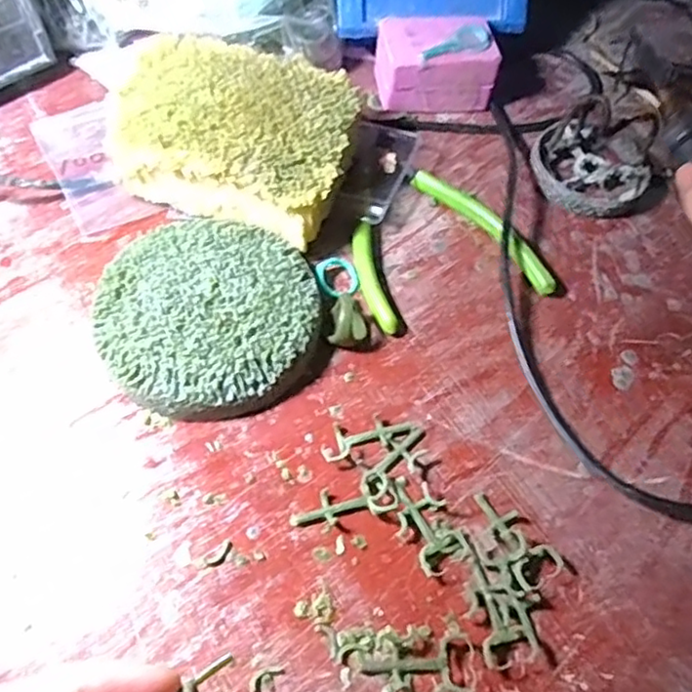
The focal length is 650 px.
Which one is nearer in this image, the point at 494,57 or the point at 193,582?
the point at 193,582

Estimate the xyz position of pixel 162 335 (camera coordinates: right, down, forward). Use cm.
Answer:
(-8.2, -0.5, 29.0)

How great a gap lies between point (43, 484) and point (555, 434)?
22.9 cm

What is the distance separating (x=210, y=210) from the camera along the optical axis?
0.342 metres

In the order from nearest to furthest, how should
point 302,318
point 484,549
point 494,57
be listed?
point 484,549 → point 302,318 → point 494,57

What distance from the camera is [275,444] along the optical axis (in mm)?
290

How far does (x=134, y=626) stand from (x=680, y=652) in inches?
8.43

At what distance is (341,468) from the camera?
28.5cm

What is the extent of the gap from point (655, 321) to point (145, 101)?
0.959ft

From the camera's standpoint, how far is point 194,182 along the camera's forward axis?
0.325 meters

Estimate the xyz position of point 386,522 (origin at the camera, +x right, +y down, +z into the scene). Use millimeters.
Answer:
(17, 75, 274)

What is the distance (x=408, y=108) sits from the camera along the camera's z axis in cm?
40.4

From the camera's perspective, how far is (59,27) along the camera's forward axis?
0.398m

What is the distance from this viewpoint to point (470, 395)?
1.014ft

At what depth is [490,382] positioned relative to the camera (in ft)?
1.029

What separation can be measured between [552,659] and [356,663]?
0.251 feet

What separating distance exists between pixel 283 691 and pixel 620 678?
0.129 metres

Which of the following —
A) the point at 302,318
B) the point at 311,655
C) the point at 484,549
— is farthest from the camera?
the point at 302,318

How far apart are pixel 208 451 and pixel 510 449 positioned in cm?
13.7

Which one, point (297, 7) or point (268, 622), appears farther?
point (297, 7)

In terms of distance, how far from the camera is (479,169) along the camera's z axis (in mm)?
388

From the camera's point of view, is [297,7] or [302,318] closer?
[302,318]

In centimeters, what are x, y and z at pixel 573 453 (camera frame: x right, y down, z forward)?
(10.4, 4.9, 29.5)
